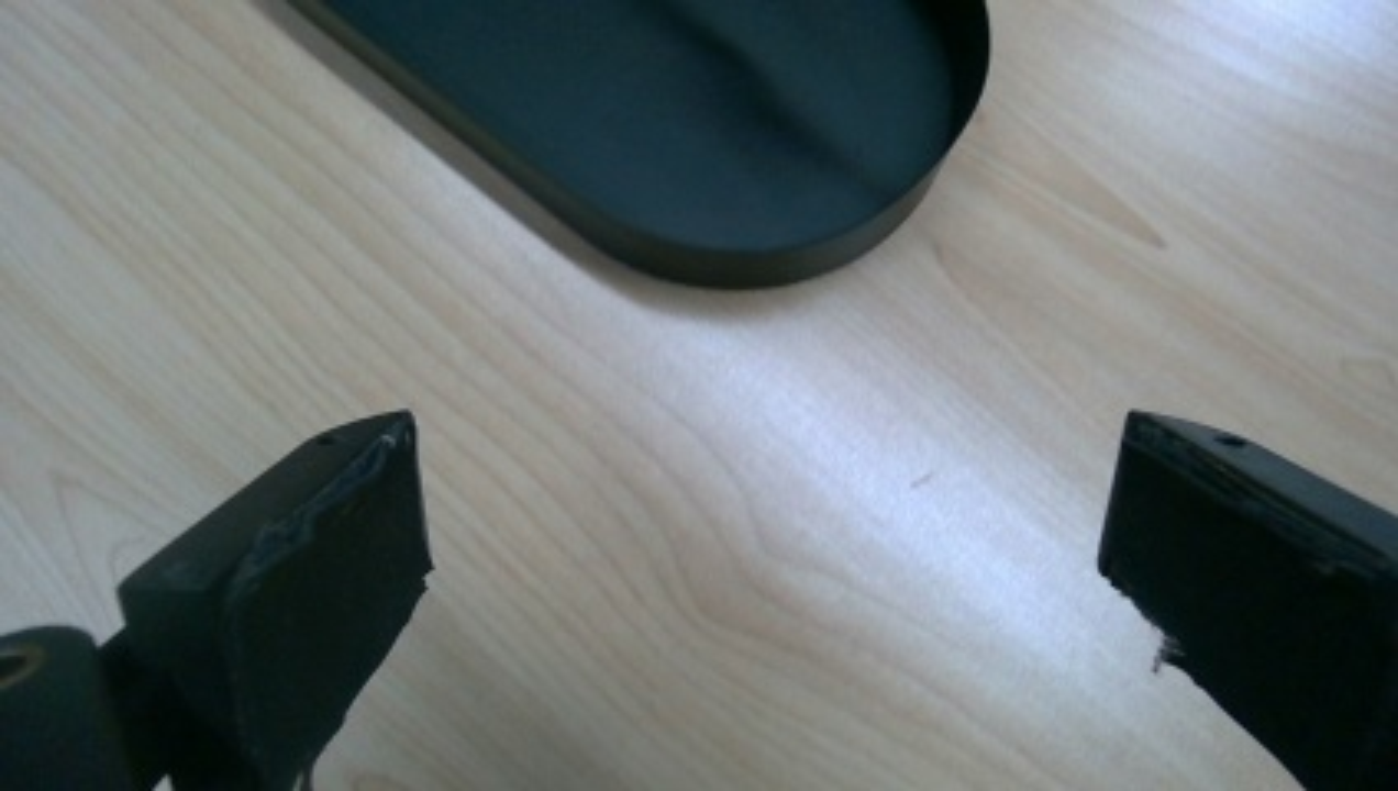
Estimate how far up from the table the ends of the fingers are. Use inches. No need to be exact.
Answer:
~4 inches
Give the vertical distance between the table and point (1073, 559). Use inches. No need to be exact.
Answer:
~0 inches
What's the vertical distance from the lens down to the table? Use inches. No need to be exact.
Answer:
~8 inches
